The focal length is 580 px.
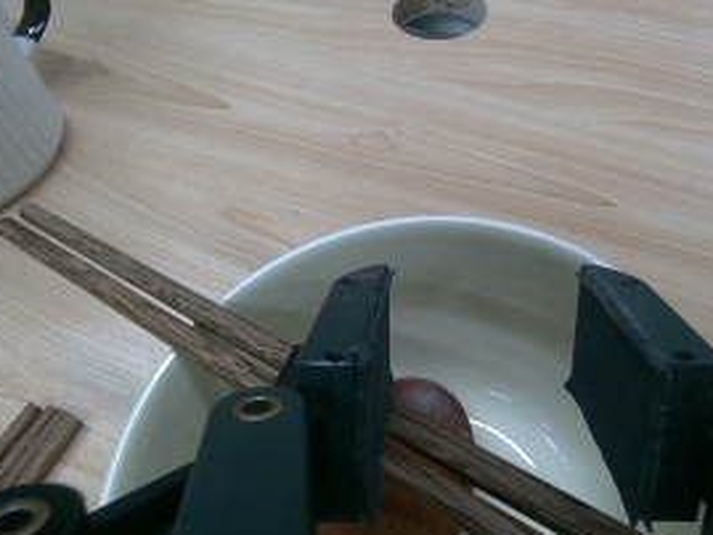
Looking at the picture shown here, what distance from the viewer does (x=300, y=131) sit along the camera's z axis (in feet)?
0.85

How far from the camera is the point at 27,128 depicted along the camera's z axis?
0.25 m

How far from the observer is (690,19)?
27.0 centimetres

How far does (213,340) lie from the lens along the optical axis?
11.0 cm

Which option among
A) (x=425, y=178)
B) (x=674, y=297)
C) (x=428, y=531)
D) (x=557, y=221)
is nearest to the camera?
(x=428, y=531)

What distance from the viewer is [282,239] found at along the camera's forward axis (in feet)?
0.75

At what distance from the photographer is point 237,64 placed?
0.961 feet

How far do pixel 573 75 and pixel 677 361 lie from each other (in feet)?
0.74

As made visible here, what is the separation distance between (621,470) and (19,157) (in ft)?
0.83

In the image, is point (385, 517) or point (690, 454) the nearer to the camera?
point (690, 454)

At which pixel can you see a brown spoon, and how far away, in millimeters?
[406,515], 129 millimeters

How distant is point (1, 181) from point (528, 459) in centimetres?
22.6

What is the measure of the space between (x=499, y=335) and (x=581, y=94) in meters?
0.15

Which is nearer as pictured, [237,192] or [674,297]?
[674,297]

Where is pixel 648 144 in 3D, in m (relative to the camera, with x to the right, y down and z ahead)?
(0.123, -0.052, 0.229)

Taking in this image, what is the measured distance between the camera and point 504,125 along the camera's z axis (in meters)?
0.25

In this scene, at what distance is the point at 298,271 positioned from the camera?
0.14 metres

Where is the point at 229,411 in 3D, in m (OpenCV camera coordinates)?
(-0.015, 0.017, 0.070)
